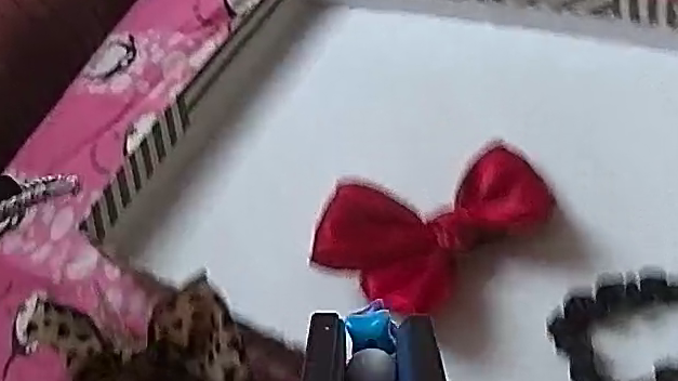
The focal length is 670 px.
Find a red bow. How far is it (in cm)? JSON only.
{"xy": [430, 226], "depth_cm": 28.8}
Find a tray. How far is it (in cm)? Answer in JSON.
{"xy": [457, 91], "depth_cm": 36.2}
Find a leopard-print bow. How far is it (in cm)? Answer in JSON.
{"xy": [194, 340], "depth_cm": 27.2}
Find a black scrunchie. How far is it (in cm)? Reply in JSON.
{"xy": [636, 334], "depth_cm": 24.6}
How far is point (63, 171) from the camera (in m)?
0.43
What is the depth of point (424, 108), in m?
0.36
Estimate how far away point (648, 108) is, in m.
0.31
